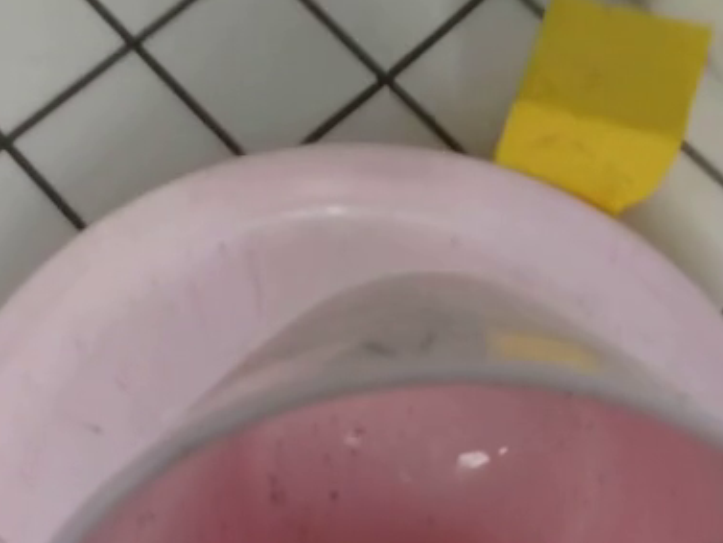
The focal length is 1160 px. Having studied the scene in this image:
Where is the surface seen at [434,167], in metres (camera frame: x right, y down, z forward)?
(0.019, -0.027, 0.304)

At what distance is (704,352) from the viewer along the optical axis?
0.306m

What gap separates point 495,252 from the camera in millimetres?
306

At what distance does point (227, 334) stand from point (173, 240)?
0.095ft

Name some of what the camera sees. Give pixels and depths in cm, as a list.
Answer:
- plate (100, 357): 30.1 cm

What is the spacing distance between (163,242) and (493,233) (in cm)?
8.7

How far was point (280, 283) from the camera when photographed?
0.306 m

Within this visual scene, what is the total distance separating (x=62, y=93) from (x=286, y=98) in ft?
0.209

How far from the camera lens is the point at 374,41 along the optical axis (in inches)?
13.37

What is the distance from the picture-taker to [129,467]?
0.952 ft

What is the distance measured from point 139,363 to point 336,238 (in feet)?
0.203

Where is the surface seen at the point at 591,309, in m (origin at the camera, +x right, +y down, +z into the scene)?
(0.060, 0.010, 0.305)

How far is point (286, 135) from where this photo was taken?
1.086 feet

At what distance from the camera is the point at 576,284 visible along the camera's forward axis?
0.305 metres

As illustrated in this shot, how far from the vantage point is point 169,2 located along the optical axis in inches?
13.41
